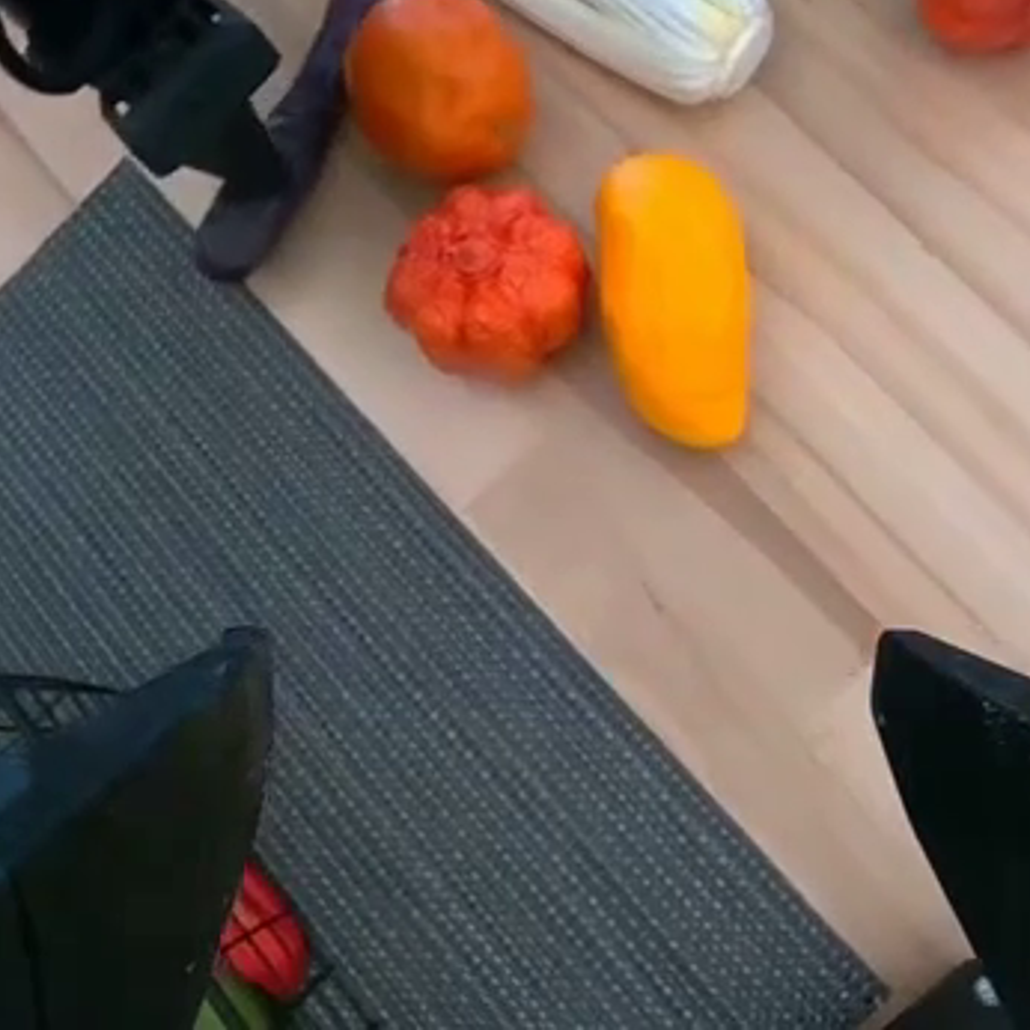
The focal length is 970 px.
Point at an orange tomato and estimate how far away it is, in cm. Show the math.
Pixel: (439, 84)
Opposite edges: (351, 107), (527, 63)
Apparent size = sqrt((527 - 351)^2 + (107 - 63)^2) = 181 px
True size ≈ 7.2 cm
Distance = focal length * true size / apparent size = 970 * 7.2 / 181 = 38.6 cm
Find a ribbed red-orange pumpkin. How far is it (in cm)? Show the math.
Pixel: (492, 278)
Opposite edges: (424, 215), (559, 349)
Apparent size = sqrt((559 - 424)^2 + (349 - 215)^2) = 190 px
True size ≈ 7.4 cm
Distance = focal length * true size / apparent size = 970 * 7.4 / 190 = 37.8 cm
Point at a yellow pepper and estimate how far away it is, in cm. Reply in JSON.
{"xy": [674, 293], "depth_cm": 35.2}
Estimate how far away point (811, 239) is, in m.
0.39
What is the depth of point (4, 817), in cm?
6.3
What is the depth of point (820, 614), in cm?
37.2
